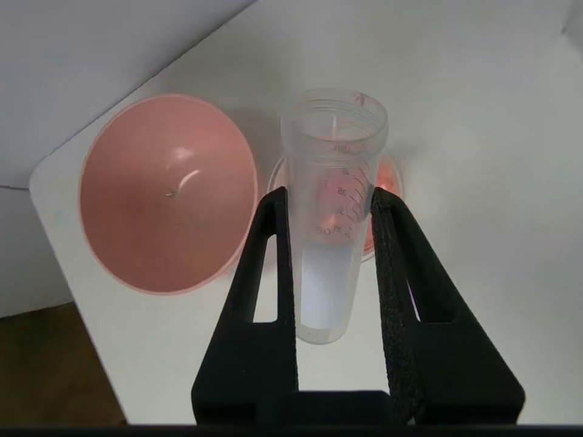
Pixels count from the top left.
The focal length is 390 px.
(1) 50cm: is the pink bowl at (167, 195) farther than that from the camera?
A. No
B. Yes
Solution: A
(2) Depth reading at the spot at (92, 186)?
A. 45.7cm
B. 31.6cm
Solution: B
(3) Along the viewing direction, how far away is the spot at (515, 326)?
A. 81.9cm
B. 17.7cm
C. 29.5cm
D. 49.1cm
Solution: C
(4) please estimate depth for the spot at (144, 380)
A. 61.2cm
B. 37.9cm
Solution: B
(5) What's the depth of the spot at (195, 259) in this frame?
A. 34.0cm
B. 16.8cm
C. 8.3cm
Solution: A
